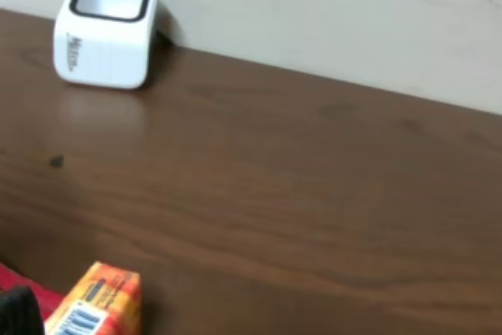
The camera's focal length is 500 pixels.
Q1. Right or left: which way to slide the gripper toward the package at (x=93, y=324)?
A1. The answer is left.

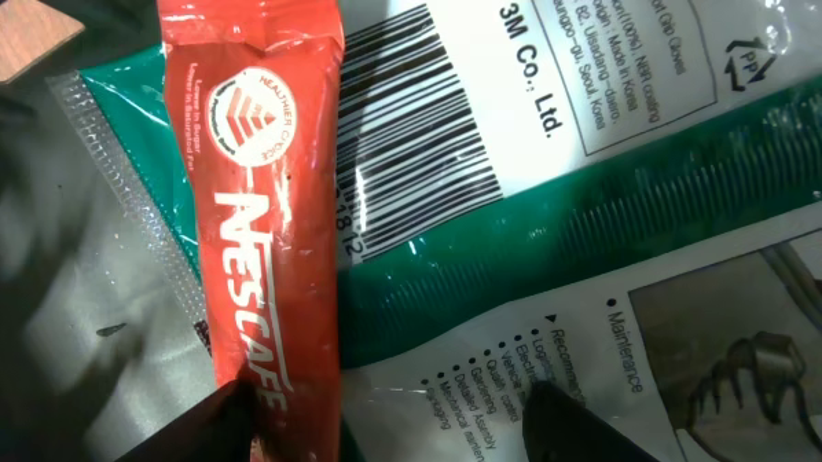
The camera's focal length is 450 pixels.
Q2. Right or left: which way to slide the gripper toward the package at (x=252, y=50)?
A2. The answer is left.

